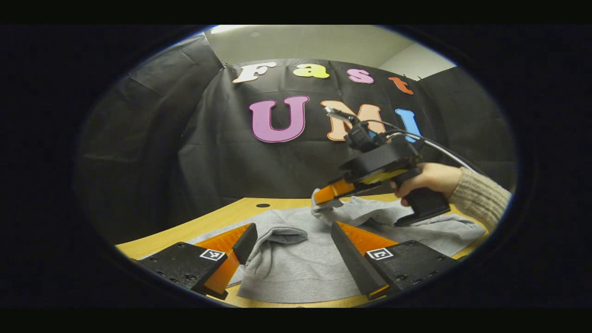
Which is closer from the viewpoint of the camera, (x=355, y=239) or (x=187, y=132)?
(x=355, y=239)

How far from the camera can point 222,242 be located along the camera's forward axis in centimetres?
9.5

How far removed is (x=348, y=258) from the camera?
3.53 inches

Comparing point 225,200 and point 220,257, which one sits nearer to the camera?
point 220,257

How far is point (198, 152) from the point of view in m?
0.65

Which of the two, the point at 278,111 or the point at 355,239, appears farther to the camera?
the point at 278,111

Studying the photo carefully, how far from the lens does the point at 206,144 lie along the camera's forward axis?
0.66m

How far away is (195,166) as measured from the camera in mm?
646

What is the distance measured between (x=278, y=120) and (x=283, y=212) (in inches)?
18.72

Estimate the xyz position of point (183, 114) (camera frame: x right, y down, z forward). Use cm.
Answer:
(-60.4, -34.1, 57.3)

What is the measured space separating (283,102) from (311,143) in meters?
0.28

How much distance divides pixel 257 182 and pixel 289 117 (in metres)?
0.38

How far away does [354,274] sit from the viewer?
0.07 metres

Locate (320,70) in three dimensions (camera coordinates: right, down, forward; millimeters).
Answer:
(142, -653, 674)

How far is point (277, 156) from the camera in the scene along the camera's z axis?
2.179 ft

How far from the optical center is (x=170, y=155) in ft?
1.81

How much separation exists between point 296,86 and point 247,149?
0.45 metres

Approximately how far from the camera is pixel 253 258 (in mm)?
158

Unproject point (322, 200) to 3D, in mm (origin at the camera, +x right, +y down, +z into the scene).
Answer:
(43, 57, 235)

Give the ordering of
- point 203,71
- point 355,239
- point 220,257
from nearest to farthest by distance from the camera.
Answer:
point 220,257 < point 355,239 < point 203,71

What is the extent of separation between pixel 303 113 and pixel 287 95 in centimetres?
14.4

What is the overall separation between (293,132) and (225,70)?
27.69 inches

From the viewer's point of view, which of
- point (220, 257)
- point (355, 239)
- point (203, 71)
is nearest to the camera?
point (220, 257)
